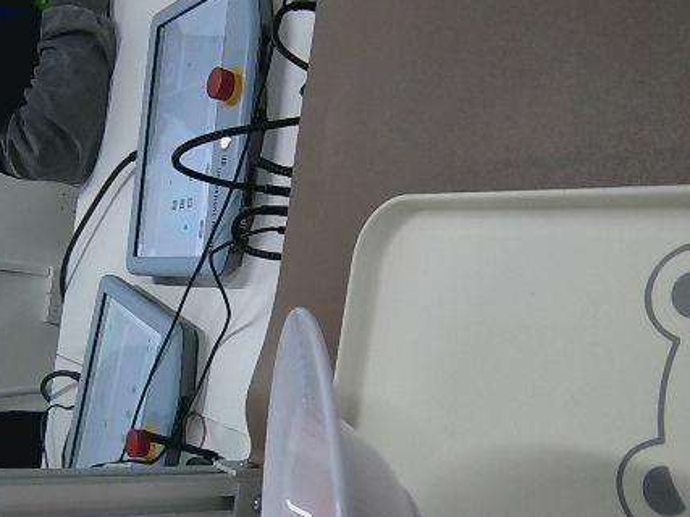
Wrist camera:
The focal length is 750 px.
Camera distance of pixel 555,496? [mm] 292 millimeters
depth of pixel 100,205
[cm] 98.4 centimeters
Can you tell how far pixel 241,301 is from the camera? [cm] 67.6 centimeters
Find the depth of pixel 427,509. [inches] 13.3 inches
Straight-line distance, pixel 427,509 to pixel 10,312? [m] 2.066 meters
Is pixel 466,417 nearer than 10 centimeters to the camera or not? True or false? False
